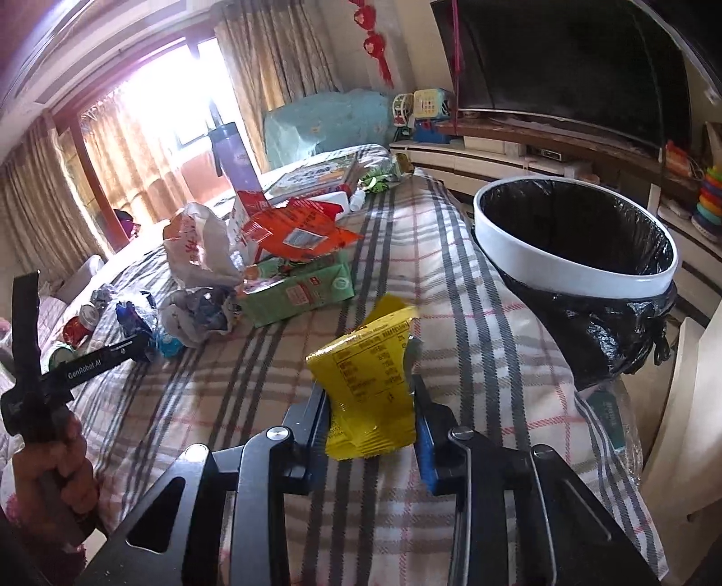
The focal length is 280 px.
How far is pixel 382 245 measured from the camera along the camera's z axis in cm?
25.0

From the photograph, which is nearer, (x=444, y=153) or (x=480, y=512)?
(x=480, y=512)

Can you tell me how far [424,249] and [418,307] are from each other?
0.072m

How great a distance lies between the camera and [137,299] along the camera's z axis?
23.1 centimetres

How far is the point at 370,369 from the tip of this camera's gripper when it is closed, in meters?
0.034

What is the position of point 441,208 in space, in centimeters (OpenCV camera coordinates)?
(7.8, -10.5, 27.0)

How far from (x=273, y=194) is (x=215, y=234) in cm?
23.9

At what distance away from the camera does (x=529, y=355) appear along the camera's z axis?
13.0 cm

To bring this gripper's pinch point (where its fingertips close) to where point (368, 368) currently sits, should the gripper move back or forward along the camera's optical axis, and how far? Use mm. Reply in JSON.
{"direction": "back", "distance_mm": 31}

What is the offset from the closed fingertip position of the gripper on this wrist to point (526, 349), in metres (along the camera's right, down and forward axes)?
(0.086, -0.015, 0.004)

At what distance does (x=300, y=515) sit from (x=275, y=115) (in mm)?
2462

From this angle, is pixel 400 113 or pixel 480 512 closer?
pixel 480 512

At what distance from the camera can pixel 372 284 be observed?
212 mm

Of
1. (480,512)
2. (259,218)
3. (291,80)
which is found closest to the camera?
(480,512)

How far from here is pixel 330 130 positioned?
152.6 centimetres

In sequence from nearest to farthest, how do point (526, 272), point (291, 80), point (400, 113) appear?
point (526, 272) < point (400, 113) < point (291, 80)

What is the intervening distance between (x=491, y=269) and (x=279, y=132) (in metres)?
2.220

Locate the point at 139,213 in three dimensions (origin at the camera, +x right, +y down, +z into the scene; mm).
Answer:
(-2957, -1258, 2555)

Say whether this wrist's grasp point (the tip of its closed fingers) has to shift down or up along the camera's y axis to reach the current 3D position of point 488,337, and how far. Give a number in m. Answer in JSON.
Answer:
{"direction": "up", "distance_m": 0.021}

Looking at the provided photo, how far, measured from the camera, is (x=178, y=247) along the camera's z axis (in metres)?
0.192

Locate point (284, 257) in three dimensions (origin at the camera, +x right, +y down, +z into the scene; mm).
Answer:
(-52, -33, 170)

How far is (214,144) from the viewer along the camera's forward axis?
1.445ft

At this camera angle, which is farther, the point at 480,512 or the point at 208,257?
the point at 208,257

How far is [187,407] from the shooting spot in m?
0.165

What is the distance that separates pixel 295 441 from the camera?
7.6 centimetres

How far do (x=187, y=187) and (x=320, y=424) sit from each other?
4.057 m

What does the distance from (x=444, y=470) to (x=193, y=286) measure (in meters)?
0.221
